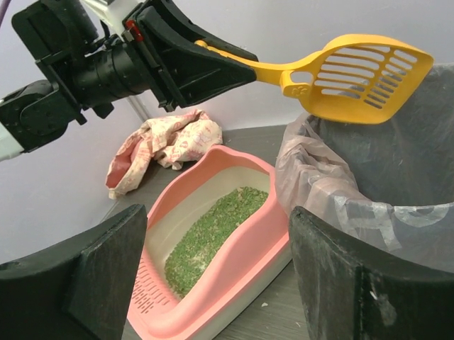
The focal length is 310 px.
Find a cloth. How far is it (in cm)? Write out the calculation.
Location: (172, 139)
Edge pixels: (108, 170), (213, 121)
Size in the image = sqrt((213 - 108)^2 + (170 - 121)^2) = 116 px
True size: about 35.2 cm
Distance from the camera = focal length * true size / size in the image = 310 * 35.2 / 116 = 94.1 cm
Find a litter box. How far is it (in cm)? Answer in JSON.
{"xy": [251, 258], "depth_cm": 46.2}
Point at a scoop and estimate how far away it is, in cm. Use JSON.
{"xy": [368, 70], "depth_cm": 30.9}
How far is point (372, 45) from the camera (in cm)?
27.8
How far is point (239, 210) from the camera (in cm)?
66.3
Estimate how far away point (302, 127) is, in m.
0.363
